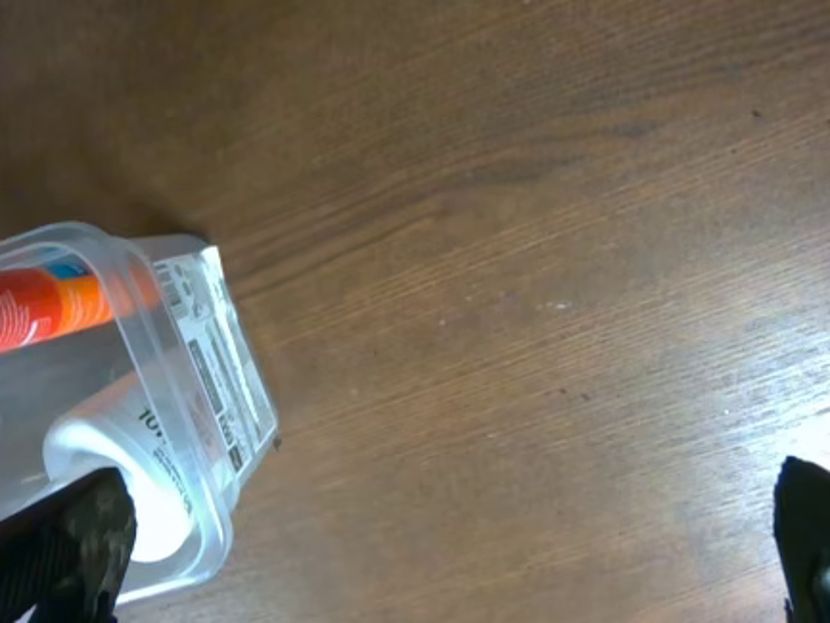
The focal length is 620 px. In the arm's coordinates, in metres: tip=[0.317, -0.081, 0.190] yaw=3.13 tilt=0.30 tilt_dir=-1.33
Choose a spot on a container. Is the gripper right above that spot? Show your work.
Container: pixel (215, 384)
Spot straight below the gripper: (465, 292)
Offset right in the image ≈ -0.099 m
Offset up in the image ≈ -0.032 m
Image right, in the arm's axes = (cos(yaw), sin(yaw)) = (cos(3.13), sin(3.13)) = (-1.000, 0.012)
Image up, in the arm's axes = (-sin(yaw), cos(yaw)) = (-0.012, -1.000)
Move = offset right * image right + offset up * image up = -0.099 * (-1.000, 0.012) + (-0.032) * (-0.012, -1.000) = (0.099, 0.031) m
Goal = tip + move = (0.317, -0.081) + (0.099, 0.031) = (0.416, -0.050) m
Length of the move = sqrt(0.099^2 + 0.031^2) = 0.104 m
Lined up (within 0.02 m)? 0.104 >= 0.02, so no
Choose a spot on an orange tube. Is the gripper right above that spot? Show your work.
Orange tube: pixel (4, 319)
Spot straight below the gripper: (465, 292)
Offset right in the image ≈ -0.148 m
Offset up in the image ≈ 0.004 m
Image right, in the arm's axes = (cos(yaw), sin(yaw)) = (cos(3.13), sin(3.13)) = (-1.000, 0.012)
Image up, in the arm's axes = (-sin(yaw), cos(yaw)) = (-0.012, -1.000)
Move = offset right * image right + offset up * image up = -0.148 * (-1.000, 0.012) + 0.004 * (-0.012, -1.000) = (0.148, -0.006) m
Goal = tip + move = (0.317, -0.081) + (0.148, -0.006) = (0.465, -0.087) m
Length of the move = sqrt(0.148^2 + (-0.006)^2) = 0.148 m
Lined up (within 0.02 m)? 0.148 >= 0.02, so no
